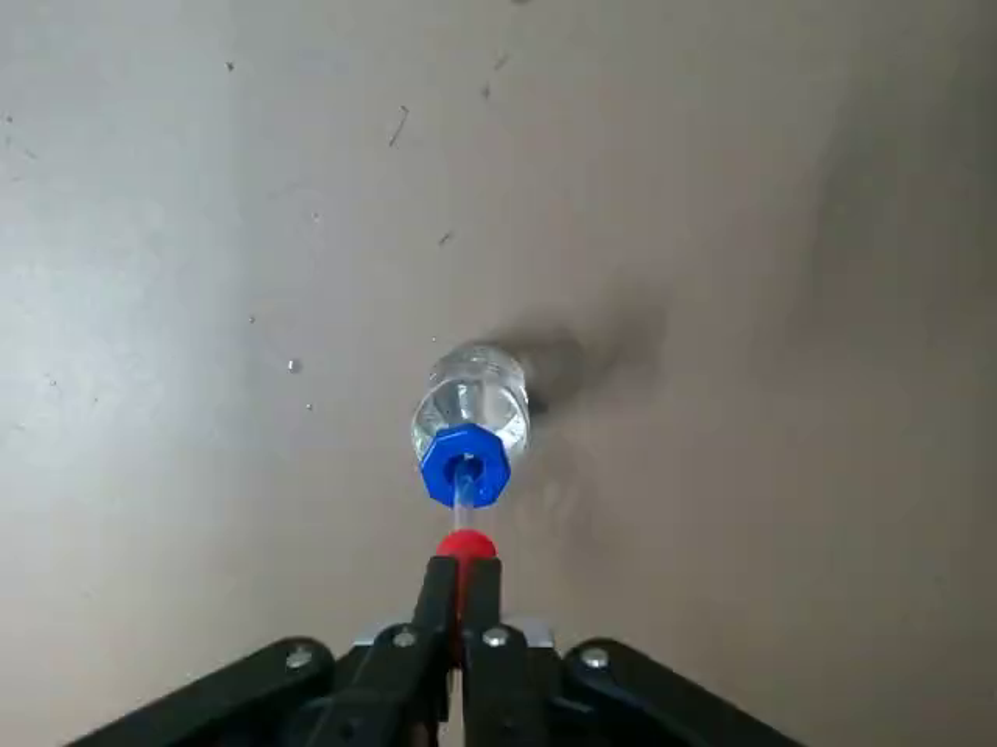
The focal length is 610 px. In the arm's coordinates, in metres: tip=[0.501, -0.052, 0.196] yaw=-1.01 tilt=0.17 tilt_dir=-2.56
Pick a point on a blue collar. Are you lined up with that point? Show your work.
Blue collar: at (466, 459)
Where the gripper would land: (478, 449)
Gap right in the image ≈ -0.006 m
Gap up in the image ≈ -0.006 m
Image right, in the arm's axes = (cos(yaw), sin(yaw)) = (cos(-1.01), sin(-1.01)) = (0.532, -0.847)
Image up, in the arm's axes = (-sin(yaw), cos(yaw)) = (0.847, 0.532)
Move = gap right × image right + gap up × image up = -0.006 × (0.532, -0.847) + (-0.006) × (0.847, 0.532) = (-0.008, 0.002) m
New position = tip + move = (0.501, -0.052) + (-0.008, 0.002) = (0.493, -0.050) m
Distance to move = √((-0.008)² + 0.002²) = 0.008 m
Lined up (within 0.02 m)? 0.008 < 0.02, so yes
